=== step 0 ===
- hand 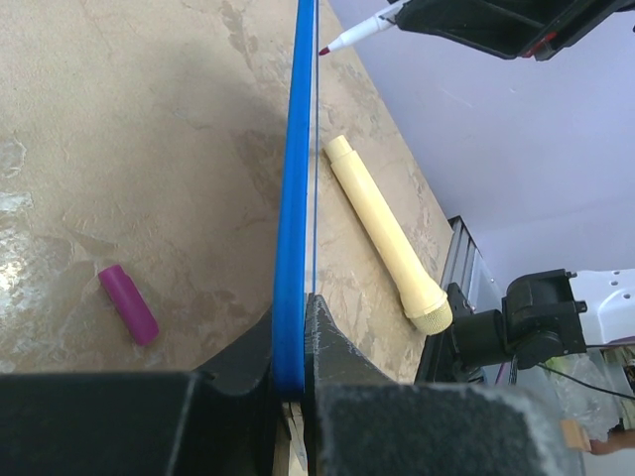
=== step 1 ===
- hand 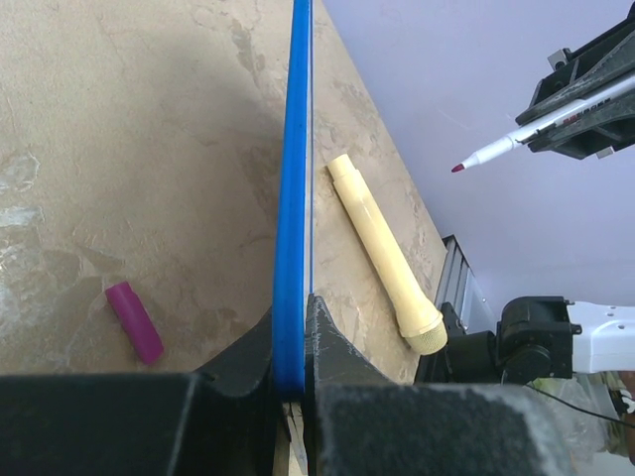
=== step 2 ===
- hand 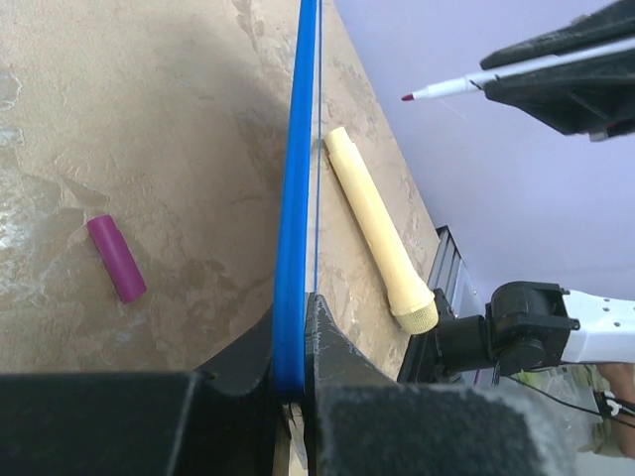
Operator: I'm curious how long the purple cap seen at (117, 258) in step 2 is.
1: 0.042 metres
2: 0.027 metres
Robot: 1
